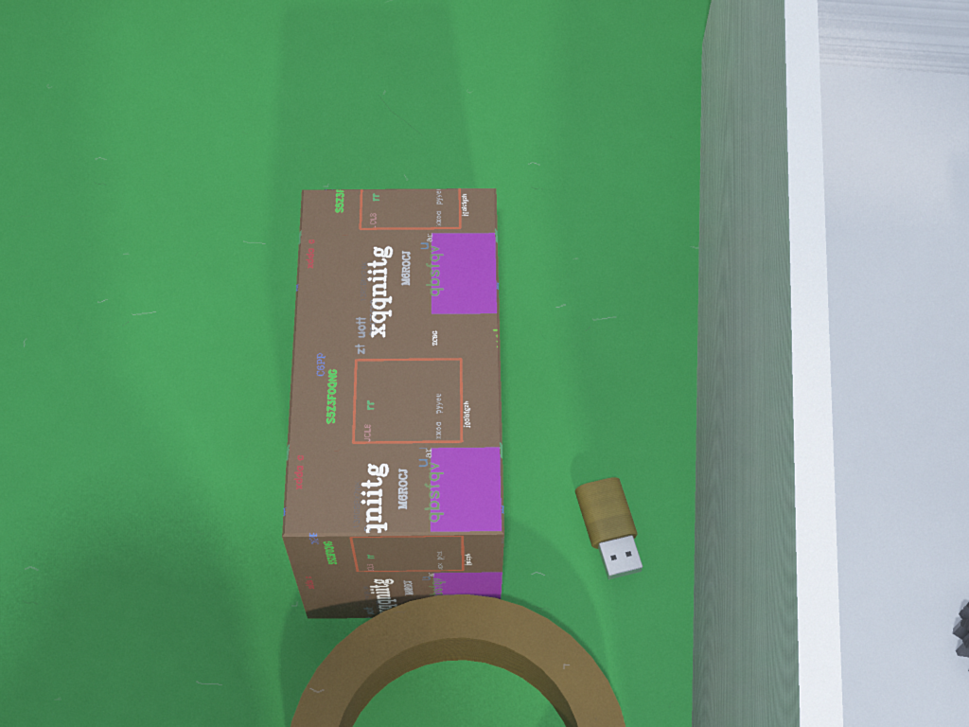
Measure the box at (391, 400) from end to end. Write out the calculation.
True size ~ 13.6 cm
Endpoints: (390, 190), (393, 607)
Size in pixels = sqrt((393 - 390)**2 + (607 - 190)**2) = 417 px
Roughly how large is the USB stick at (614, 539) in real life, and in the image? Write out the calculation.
True size ~ 3.4 cm
Endpoints: (596, 481), (625, 575)
Size in pixels = sqrt((625 - 596)**2 + (575 - 481)**2) = 98 px
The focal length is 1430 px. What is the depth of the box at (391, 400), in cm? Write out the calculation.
Depth = focal length * true size / size in pixels = 1430 * 13.6 / 417 = 46.6 cm
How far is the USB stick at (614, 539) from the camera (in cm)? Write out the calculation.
Depth = focal length * true size / size in pixels = 1430 * 3.4 / 98 = 49.6 cm
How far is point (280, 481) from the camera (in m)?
0.503
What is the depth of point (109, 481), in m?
0.502
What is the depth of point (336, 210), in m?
0.468
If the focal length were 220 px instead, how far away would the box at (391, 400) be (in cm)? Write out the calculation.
Depth = focal length * true size / size in pixels = 220 * 13.6 / 417 = 7.2 cm
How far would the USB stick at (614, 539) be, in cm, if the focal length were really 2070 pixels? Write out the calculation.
Depth = focal length * true size / size in pixels = 2070 * 3.4 / 98 = 71.8 cm
